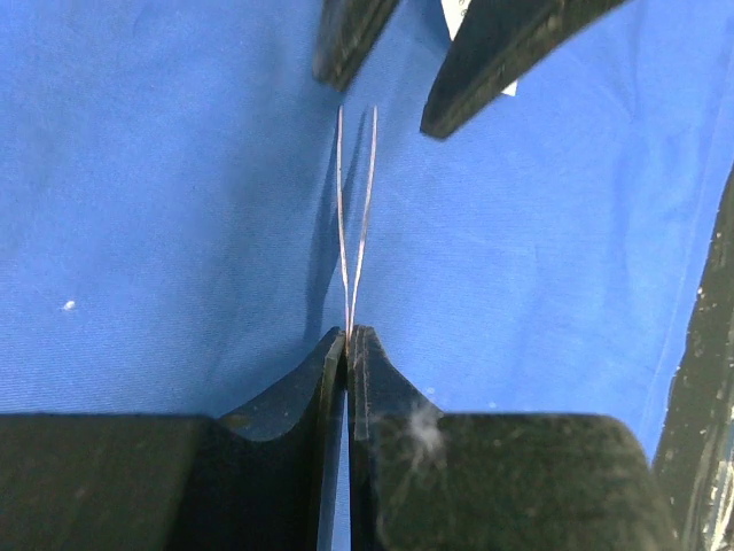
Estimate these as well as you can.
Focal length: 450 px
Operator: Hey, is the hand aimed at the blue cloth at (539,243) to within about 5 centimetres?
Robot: no
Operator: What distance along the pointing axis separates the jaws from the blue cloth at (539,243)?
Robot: 6.2 centimetres
